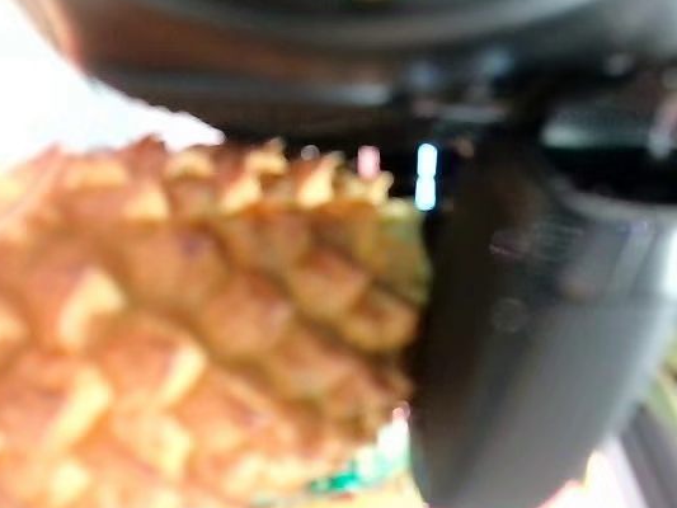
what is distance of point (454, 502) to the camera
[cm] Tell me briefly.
The camera's distance to point (454, 502) comes out to 7.0 centimeters.
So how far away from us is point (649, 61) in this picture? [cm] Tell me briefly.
Point (649, 61) is at a depth of 5.0 centimeters.
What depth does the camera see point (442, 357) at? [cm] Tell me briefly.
Point (442, 357) is at a depth of 6.8 centimeters.
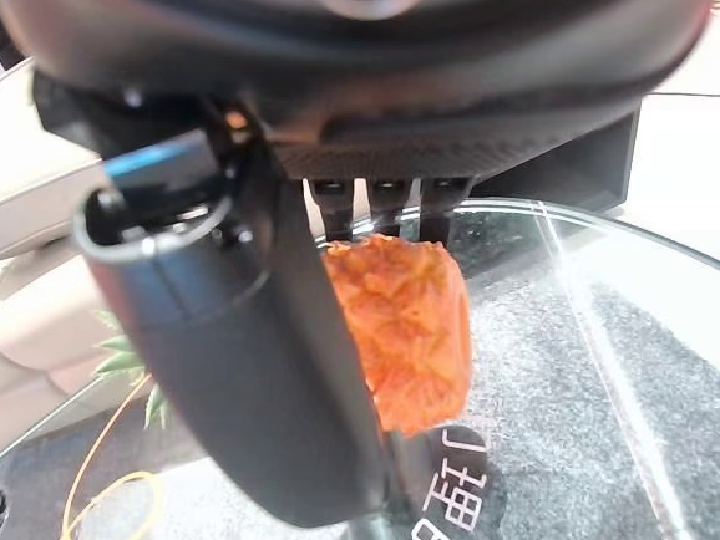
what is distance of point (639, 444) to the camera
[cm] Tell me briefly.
The camera's distance to point (639, 444) comes out to 14.4 centimeters.
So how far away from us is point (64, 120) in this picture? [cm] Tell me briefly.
Point (64, 120) is at a depth of 4.7 centimeters.
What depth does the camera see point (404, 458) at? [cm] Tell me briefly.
Point (404, 458) is at a depth of 17.2 centimeters.
